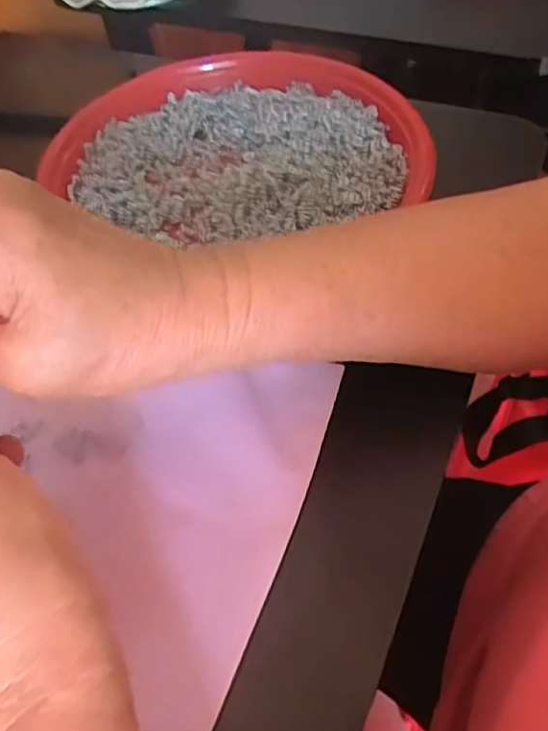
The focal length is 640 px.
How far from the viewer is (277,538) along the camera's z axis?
0.886 feet

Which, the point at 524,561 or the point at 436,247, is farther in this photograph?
the point at 524,561

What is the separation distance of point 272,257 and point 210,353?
44 mm

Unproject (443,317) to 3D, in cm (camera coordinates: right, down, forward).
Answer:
(7.0, -2.0, 26.1)

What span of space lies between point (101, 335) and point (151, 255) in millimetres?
36

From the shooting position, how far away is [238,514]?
28.2cm

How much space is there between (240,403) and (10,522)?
0.463 ft

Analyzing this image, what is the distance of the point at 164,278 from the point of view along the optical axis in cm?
22.1

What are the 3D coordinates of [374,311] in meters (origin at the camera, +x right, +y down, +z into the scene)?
(0.040, -0.021, 0.254)

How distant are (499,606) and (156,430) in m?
0.215

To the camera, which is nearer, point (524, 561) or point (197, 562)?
point (197, 562)

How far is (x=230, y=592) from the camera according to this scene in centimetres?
26.1

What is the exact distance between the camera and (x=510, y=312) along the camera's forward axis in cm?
26.3

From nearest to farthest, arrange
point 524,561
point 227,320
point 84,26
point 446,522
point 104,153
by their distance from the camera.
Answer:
1. point 227,320
2. point 524,561
3. point 104,153
4. point 446,522
5. point 84,26

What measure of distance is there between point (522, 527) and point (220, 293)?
284 millimetres

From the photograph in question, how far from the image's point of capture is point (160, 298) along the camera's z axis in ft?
0.716

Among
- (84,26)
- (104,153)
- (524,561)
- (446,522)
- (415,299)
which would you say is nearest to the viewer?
(415,299)

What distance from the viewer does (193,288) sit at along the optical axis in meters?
0.226

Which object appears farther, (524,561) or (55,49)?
(55,49)

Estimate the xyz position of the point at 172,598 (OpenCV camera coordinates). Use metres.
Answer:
(-0.041, 0.094, 0.262)

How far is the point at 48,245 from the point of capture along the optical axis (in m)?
0.191

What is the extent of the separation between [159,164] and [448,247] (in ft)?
0.767

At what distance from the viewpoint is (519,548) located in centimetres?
39.0
